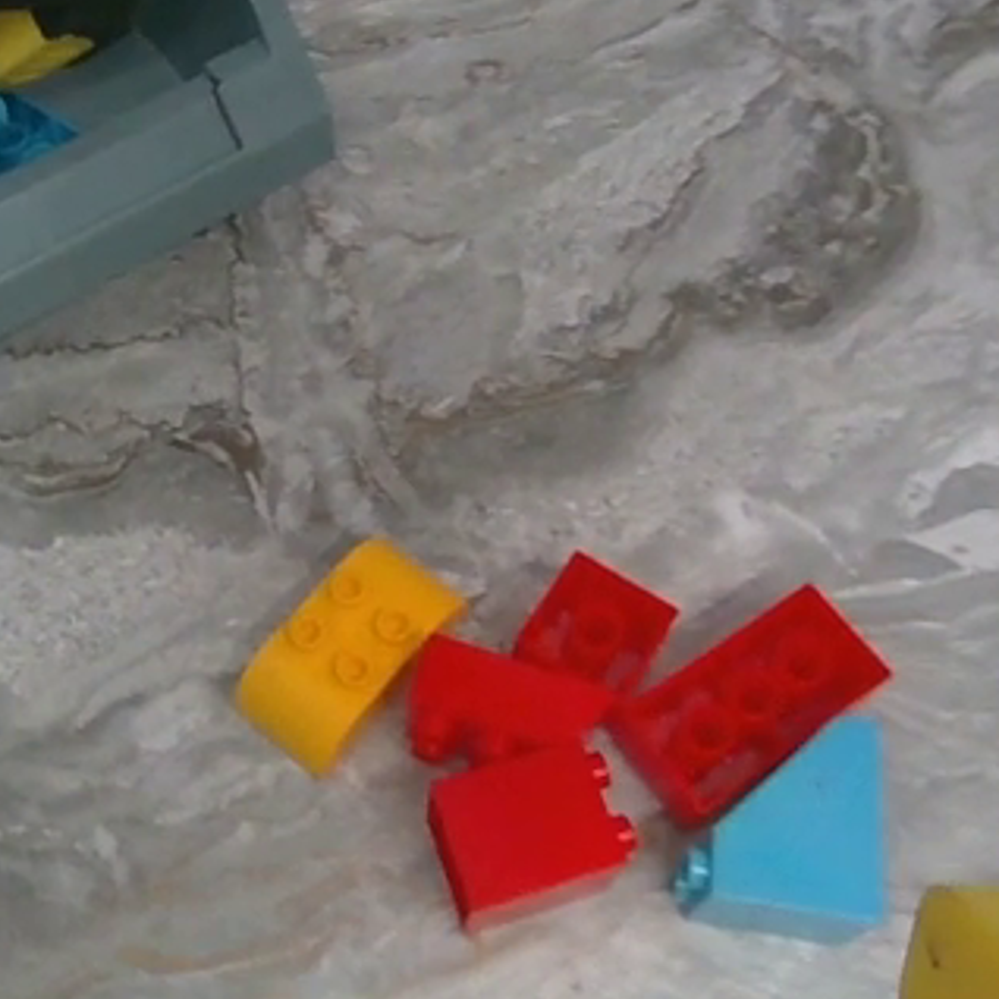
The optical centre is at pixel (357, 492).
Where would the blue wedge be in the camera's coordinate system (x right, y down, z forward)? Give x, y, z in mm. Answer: (101, 80, 282)
